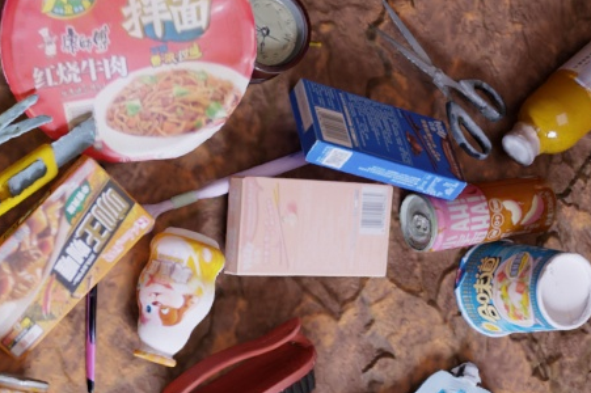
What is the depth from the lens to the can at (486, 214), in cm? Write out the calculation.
Opposite edges: (400, 228), (555, 202)
Actual size across the view: about 14.8 cm
Apparent size = sqrt((555 - 400)^2 + (228 - 202)^2) = 157 px
Focal length: about 1200 px
Depth = focal length * actual size / apparent size = 1200 * 14.8 / 157 = 113.1 cm
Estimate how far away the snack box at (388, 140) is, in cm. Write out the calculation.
Opposite edges: (293, 118), (458, 167)
Actual size across the view: about 15.3 cm
Apparent size = sqrt((458 - 293)^2 + (167 - 118)^2) = 172 px
Depth = focal length * actual size / apparent size = 1200 * 15.3 / 172 = 106.7 cm
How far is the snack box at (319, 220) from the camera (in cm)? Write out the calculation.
Opposite edges: (226, 225), (389, 232)
Actual size across the view: about 14.2 cm
Apparent size = sqrt((389 - 226)^2 + (232 - 225)^2) = 163 px
Depth = focal length * actual size / apparent size = 1200 * 14.2 / 163 = 104.5 cm
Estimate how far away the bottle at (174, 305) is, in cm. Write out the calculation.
Opposite edges: (195, 232), (152, 362)
Actual size across the view: about 11.1 cm
Apparent size = sqrt((195 - 152)^2 + (362 - 232)^2) = 137 px
Depth = focal length * actual size / apparent size = 1200 * 11.1 / 137 = 97.2 cm
